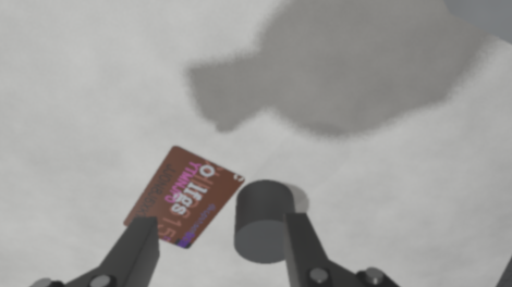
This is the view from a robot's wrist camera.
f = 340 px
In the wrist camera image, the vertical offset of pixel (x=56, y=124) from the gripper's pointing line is 2.1 cm up.
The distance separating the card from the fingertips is 11.1 cm.
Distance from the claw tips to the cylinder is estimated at 7.4 cm.
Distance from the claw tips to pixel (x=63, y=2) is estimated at 13.6 cm.
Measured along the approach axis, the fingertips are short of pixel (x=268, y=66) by 7.0 cm.
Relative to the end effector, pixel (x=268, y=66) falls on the right.
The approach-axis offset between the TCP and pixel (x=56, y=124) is 8.5 cm.
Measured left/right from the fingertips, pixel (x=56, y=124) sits 10.5 cm left.
